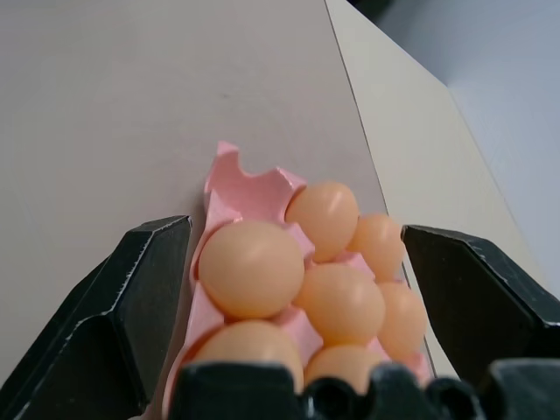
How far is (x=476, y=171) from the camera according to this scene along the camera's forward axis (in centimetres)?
60.2

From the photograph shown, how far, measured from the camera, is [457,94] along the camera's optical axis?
0.74 metres

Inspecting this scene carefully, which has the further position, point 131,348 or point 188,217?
point 188,217

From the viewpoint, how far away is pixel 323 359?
0.472ft

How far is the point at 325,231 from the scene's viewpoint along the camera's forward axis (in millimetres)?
186

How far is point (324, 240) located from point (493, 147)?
62.0 cm

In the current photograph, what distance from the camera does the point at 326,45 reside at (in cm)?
45.4

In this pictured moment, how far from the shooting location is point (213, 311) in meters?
0.14

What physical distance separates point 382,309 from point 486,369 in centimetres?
9.7

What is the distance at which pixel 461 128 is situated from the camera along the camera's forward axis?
2.249 ft

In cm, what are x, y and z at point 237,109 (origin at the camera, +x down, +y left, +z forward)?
(-7.3, 2.8, 25.5)

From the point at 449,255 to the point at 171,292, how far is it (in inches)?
2.57

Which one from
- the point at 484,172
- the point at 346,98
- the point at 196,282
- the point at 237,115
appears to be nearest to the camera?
the point at 196,282

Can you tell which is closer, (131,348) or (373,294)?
(131,348)

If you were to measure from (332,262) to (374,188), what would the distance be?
0.15 metres

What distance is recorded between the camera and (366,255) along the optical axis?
20.5cm

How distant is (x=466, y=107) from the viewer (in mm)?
717

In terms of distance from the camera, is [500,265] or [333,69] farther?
[333,69]

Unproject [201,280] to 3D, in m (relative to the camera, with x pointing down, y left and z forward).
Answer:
(0.029, 0.030, 0.141)

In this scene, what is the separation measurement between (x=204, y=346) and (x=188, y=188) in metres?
0.09

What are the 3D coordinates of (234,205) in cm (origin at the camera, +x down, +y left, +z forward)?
(-0.2, 2.2, 18.8)

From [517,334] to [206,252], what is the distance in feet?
0.37

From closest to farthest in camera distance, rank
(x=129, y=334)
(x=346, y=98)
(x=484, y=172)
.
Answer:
(x=129, y=334)
(x=346, y=98)
(x=484, y=172)
